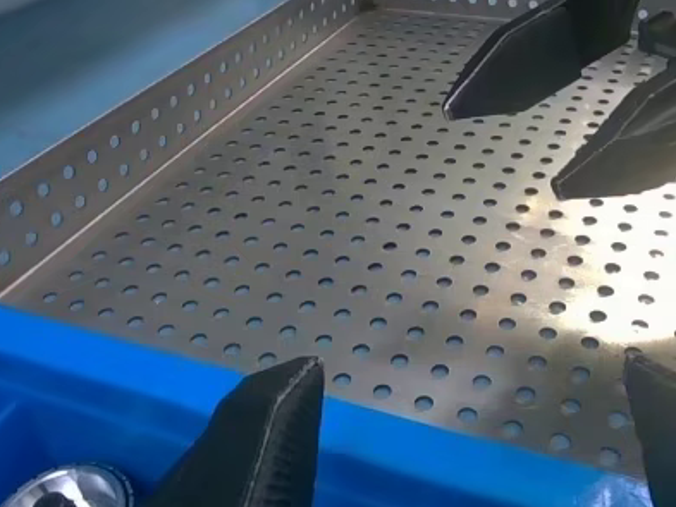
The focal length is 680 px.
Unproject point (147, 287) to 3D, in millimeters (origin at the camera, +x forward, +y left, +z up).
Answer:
(294, 80, -15)

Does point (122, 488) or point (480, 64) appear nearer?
point (122, 488)

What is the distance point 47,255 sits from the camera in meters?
0.322

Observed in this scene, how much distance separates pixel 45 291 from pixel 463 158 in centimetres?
20.6

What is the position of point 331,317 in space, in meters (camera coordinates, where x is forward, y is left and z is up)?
(0.260, 0.002, -0.025)

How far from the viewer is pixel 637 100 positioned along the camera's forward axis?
170 mm

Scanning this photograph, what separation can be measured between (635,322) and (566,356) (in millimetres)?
34

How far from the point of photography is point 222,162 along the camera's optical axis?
377mm

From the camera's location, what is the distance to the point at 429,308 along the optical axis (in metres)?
0.259

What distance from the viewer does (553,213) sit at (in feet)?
0.989

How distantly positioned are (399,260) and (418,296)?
2.5 centimetres

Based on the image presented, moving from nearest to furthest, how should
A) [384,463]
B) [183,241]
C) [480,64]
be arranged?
[384,463] < [480,64] < [183,241]

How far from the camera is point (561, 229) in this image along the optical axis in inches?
11.37

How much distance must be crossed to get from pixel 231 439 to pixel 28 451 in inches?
5.17

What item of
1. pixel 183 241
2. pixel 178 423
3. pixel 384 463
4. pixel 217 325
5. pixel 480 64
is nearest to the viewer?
pixel 384 463

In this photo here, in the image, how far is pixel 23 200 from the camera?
1.027 feet

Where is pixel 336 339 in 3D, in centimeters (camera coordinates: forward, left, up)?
(25.0, 0.0, -3.2)

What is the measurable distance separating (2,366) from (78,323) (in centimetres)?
10.6

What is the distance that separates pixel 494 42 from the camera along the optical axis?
0.723ft

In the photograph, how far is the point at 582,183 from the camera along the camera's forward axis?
0.171 m

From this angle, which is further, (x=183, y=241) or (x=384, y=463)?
(x=183, y=241)

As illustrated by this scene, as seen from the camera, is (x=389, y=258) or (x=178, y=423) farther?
(x=389, y=258)

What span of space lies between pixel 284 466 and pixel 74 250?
27.5cm
